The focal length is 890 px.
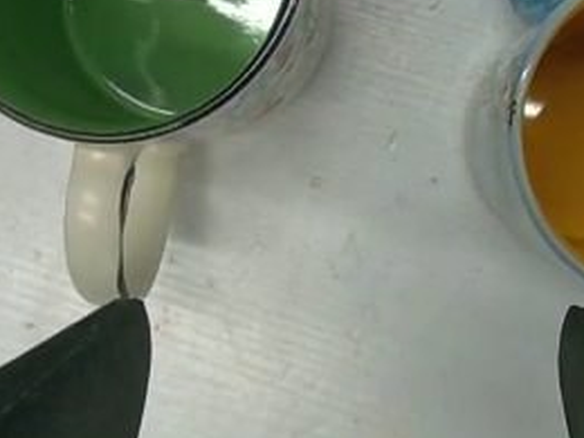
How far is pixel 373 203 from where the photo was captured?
32.7 cm

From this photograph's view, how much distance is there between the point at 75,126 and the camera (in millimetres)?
228

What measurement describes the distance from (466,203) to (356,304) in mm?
56

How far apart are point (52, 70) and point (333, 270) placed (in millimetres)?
122

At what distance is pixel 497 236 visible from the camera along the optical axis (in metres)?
0.324

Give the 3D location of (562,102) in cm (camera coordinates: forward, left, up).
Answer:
(30.8, -9.7, 4.2)

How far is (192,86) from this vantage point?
0.318 meters

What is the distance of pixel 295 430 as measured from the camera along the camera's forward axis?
1.108ft

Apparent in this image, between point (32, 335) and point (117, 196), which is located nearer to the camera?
point (117, 196)

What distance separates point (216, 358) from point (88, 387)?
222 mm

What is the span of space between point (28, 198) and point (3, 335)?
5.3cm

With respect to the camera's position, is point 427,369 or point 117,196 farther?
point 427,369

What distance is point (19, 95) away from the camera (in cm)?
23.4

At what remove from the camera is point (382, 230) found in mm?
328

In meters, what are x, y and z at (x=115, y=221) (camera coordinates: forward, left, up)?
(0.245, 0.047, -0.001)

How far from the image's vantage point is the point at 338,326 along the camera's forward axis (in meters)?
0.333

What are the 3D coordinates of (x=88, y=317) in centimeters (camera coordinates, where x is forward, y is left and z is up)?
(13.3, 3.0, -1.5)

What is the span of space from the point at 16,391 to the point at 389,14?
0.247 metres

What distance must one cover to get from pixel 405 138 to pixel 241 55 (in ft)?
0.218

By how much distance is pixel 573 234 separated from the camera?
0.311 metres
